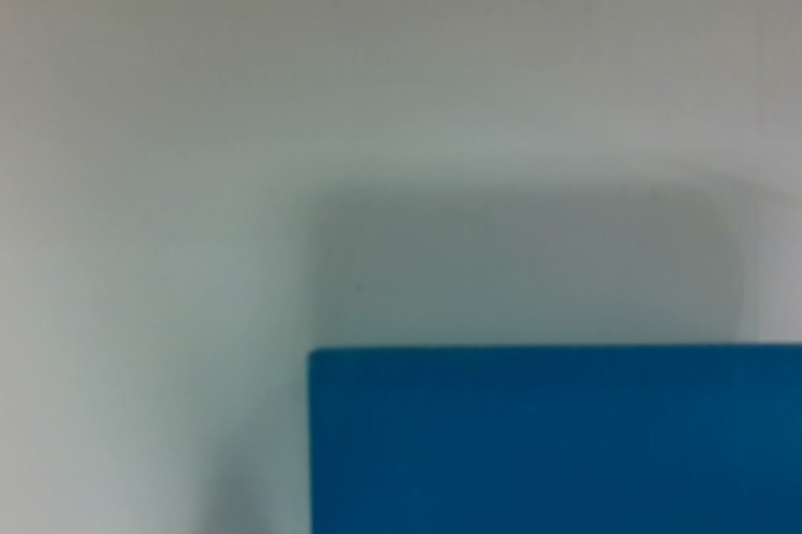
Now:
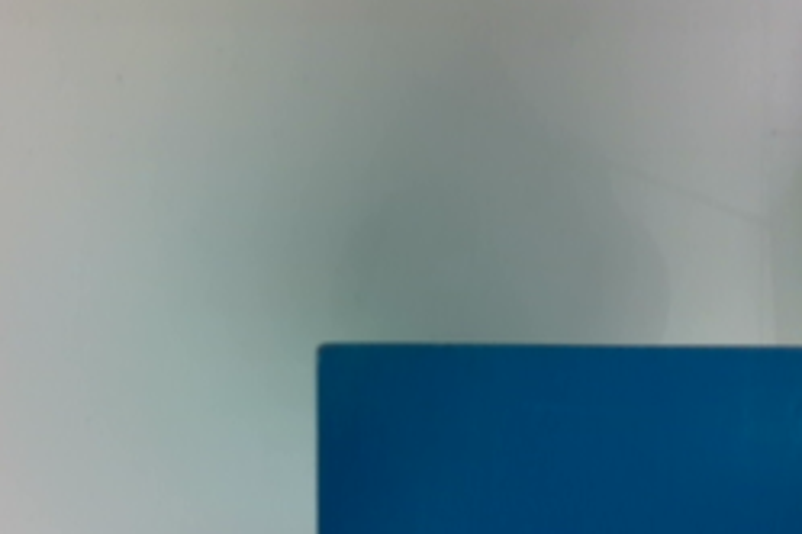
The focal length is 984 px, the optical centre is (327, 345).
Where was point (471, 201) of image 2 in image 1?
[539, 136]
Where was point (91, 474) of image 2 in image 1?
out of view
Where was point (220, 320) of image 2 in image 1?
[168, 308]
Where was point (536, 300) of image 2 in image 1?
[632, 283]
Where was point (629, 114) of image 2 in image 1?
[769, 12]
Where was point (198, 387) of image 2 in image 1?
[134, 407]
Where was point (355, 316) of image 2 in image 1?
[368, 305]
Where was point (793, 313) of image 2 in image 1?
out of view
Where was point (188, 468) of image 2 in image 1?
[118, 526]
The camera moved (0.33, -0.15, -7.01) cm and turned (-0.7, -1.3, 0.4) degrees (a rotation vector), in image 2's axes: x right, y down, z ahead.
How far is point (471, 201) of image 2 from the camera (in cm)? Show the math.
Match in image 1: (539, 136)
Lens distortion: small
With the camera's turn undone = (539, 136) rotated by (0.7, 1.3, -0.4) degrees = (562, 121)
Shift in x = 562 - 471 = 91 px
Pixels from centre = 562 - 327 = 235 px
Depth = (focal length · move right - pixels from centre · move ahead) / shift = (984 · 0.33 - 235 · (-7.01)) / 91 = (324.72 - (-1647.35)) / 91 = 1972.07 / 91 = 21.7 cm
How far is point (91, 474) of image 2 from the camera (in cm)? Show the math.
Match in image 1: out of view, so can't triangulate
Depth by eye ≈ 22.1 cm
